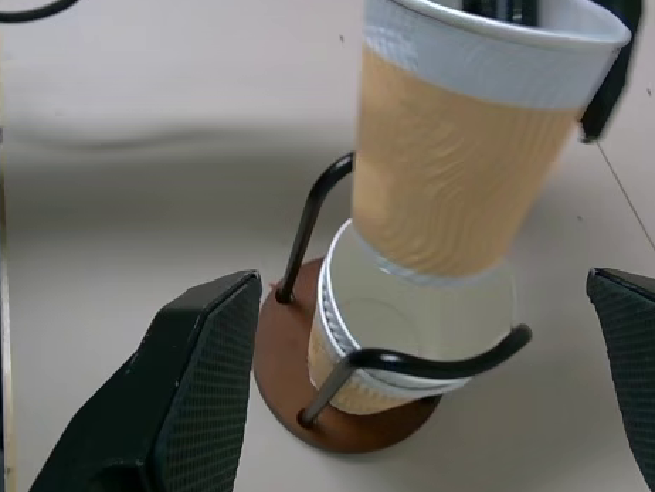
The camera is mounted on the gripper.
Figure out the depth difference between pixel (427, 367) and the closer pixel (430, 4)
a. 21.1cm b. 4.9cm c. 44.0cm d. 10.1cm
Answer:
b. 4.9cm
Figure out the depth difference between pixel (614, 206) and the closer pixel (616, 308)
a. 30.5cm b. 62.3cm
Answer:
a. 30.5cm
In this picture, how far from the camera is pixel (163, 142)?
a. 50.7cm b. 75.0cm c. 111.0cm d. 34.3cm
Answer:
d. 34.3cm
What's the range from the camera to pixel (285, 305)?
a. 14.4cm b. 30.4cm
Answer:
b. 30.4cm
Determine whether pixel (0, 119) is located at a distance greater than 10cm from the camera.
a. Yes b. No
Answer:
a. Yes
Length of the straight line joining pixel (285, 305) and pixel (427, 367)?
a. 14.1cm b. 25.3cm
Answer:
a. 14.1cm
